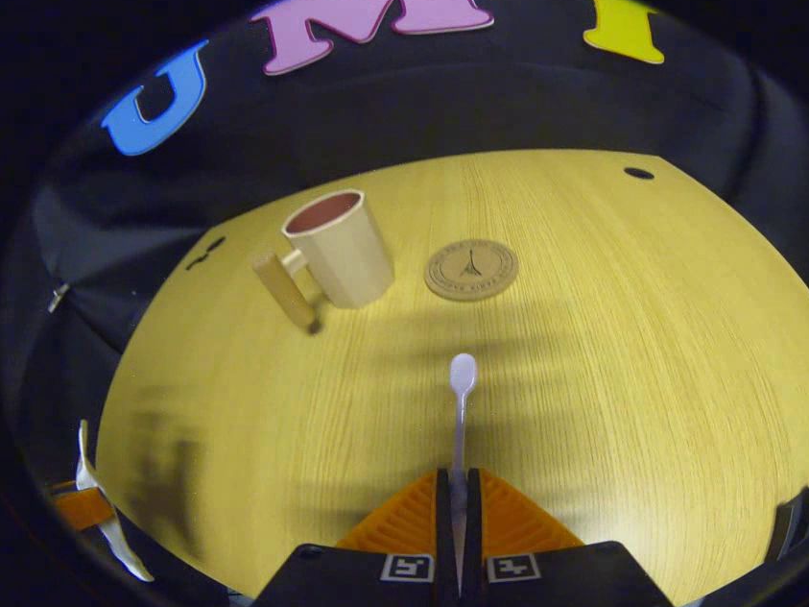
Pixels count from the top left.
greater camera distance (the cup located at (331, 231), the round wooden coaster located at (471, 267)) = round wooden coaster
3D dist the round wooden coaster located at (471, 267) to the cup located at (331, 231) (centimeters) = 13.4
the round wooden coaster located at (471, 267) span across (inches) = 3.4
